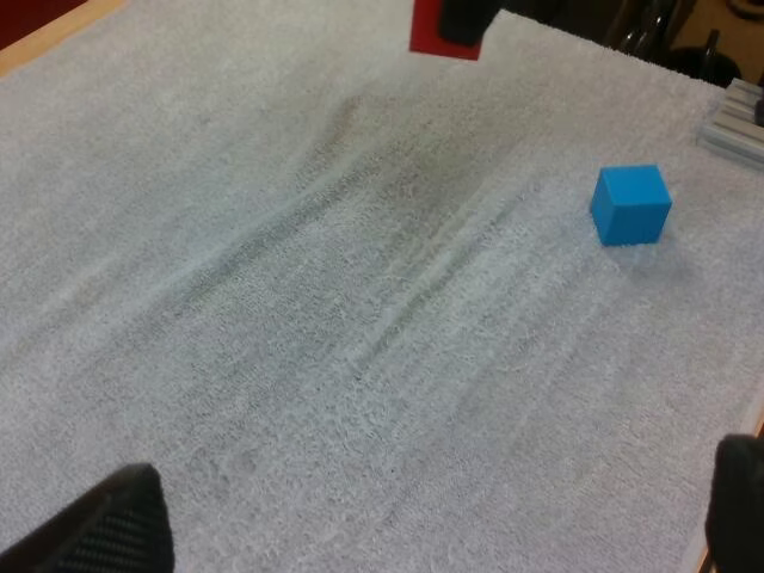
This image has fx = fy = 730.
- Let's figure out how wide the blue cube is.
- Looks like 5.4 cm.
- What's the depth to the blue cube?
- That's 47.4 cm.
